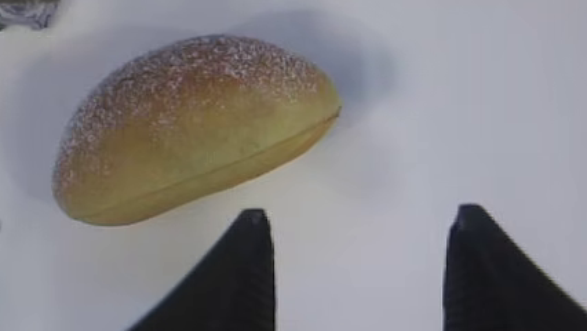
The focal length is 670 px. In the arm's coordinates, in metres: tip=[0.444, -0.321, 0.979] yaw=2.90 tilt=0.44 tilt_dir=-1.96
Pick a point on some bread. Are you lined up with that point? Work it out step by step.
Bread: at (192, 128)
Where the gripper would land: (320, 141)
Offset right in the image ≈ -0.050 m
Offset up in the image ≈ 0.010 m
Image right, in the arm's axes = (cos(yaw), sin(yaw)) = (cos(2.90), sin(2.90)) = (-0.971, 0.239)
Image up, in the arm's axes = (-sin(yaw), cos(yaw)) = (-0.239, -0.971)
Move = offset right × image right + offset up × image up = -0.050 × (-0.971, 0.239) + 0.010 × (-0.239, -0.971) = (0.046, -0.022) m
Target = tip + move = (0.444, -0.321) + (0.046, -0.022) = (0.490, -0.343) m
Distance to move = √(0.046² + (-0.022)²) = 0.051 m
Lined up (within 0.02 m)? 0.051 ≥ 0.02, so no
